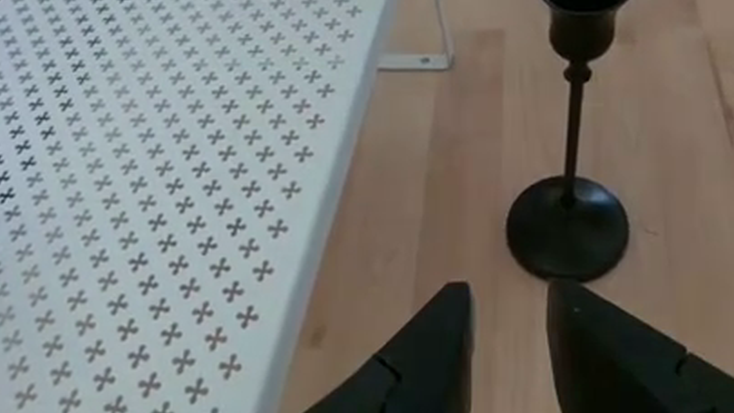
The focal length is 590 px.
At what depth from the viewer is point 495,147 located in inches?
14.79

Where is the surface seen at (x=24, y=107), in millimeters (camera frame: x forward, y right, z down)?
(282, -151, -44)

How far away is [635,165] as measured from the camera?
34.1 cm

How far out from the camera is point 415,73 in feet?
1.419

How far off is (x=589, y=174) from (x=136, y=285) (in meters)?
0.257

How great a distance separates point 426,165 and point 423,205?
3.1 cm

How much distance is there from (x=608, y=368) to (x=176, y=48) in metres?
0.257

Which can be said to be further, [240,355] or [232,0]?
[232,0]

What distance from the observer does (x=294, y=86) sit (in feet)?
0.810

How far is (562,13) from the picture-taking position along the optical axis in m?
0.191

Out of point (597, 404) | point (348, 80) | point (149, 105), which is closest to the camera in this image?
point (597, 404)

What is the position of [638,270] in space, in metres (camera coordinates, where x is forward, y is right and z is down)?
(0.305, 0.149, 0.035)

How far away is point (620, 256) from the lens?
30.6 centimetres

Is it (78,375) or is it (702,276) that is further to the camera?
(702,276)

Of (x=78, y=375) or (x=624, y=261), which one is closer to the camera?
(x=78, y=375)

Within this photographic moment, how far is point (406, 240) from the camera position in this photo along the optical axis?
1.166 ft

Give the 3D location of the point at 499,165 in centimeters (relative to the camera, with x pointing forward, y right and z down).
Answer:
(36.8, 8.5, -2.6)

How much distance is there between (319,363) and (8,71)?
0.684ft

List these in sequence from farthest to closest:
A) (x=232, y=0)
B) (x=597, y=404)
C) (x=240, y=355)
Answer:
(x=232, y=0)
(x=240, y=355)
(x=597, y=404)

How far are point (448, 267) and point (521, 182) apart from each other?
72mm

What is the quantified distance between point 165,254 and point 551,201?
8.27 inches

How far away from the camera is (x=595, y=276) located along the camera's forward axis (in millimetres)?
306

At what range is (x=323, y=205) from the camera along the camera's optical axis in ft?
0.692
